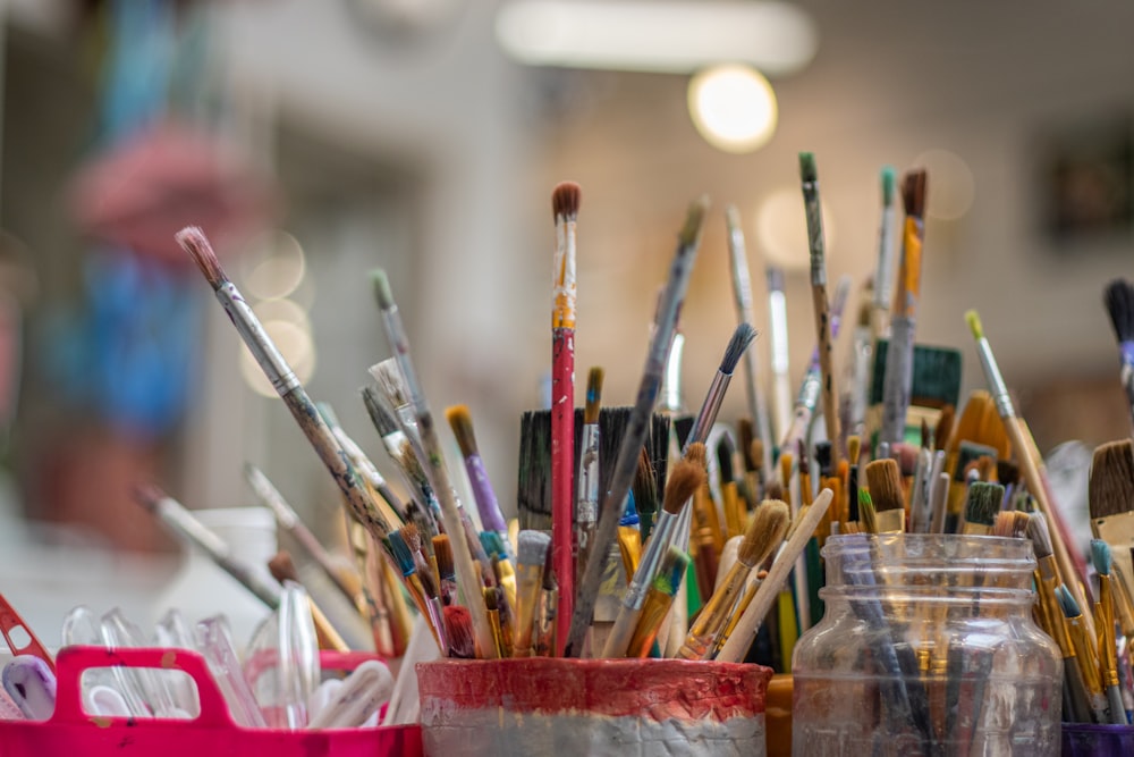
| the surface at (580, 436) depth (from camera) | 74.1 cm |
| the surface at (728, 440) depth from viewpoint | 80.7 cm |
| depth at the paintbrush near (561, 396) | 73.4 cm |
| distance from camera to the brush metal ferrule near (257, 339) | 73.1 cm |
